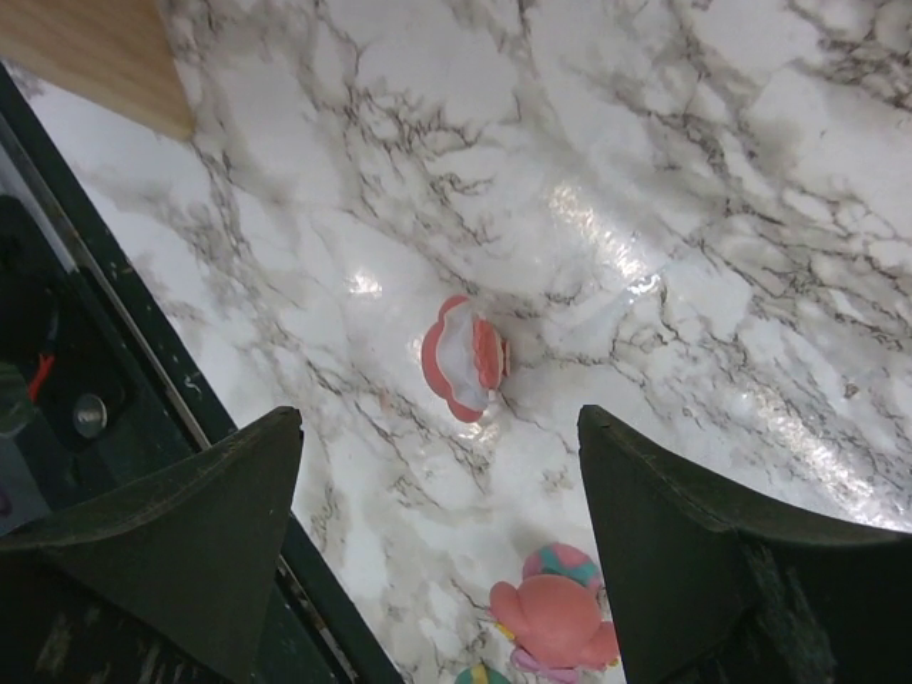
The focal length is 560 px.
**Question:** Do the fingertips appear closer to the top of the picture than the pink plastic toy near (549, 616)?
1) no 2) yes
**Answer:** 2

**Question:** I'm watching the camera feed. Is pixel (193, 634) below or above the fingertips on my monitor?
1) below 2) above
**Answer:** 1

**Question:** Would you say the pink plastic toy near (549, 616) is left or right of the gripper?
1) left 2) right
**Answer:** 2

